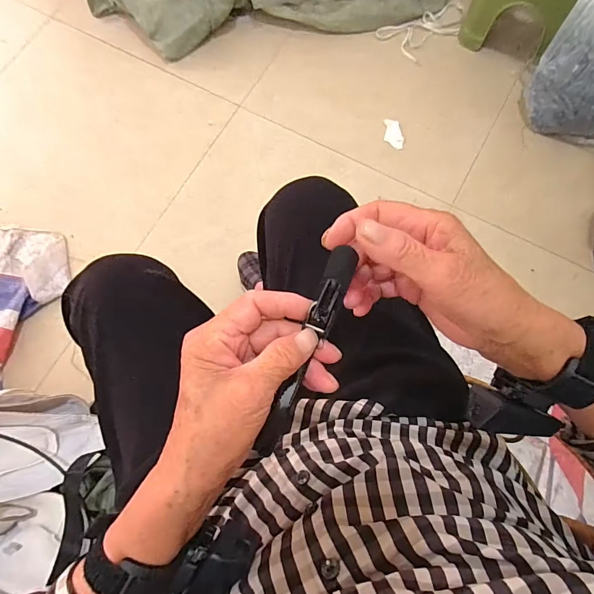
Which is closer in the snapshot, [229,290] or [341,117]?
[229,290]

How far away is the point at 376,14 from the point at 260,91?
0.379m

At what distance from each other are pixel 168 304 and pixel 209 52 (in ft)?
3.025

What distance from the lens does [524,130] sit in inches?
36.02

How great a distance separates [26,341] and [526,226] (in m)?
1.143

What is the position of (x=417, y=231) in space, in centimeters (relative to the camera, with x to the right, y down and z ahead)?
(7.6, -3.9, 22.5)

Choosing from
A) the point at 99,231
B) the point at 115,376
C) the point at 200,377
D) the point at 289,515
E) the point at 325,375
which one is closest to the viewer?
the point at 200,377

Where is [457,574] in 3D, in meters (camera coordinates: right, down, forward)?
(0.091, 0.157, 0.188)

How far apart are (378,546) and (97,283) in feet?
1.140

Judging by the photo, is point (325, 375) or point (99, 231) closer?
point (325, 375)

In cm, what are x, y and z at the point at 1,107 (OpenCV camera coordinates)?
(-74.7, -48.0, 110.4)

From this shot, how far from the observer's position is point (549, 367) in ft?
0.711

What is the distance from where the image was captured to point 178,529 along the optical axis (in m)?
0.217

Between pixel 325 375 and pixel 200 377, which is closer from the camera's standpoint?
pixel 200 377

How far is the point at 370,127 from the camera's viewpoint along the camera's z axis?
3.197ft

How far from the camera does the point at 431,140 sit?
3.103ft

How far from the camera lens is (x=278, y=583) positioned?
22.3 cm

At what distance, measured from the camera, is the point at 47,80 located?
110.7cm

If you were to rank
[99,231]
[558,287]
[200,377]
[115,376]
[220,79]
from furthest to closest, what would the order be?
[220,79] → [99,231] → [558,287] → [115,376] → [200,377]

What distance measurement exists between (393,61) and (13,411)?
1.151 m

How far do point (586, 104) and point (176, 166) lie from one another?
0.971 meters

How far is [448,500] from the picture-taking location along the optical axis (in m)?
0.238

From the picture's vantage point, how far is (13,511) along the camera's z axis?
680 millimetres
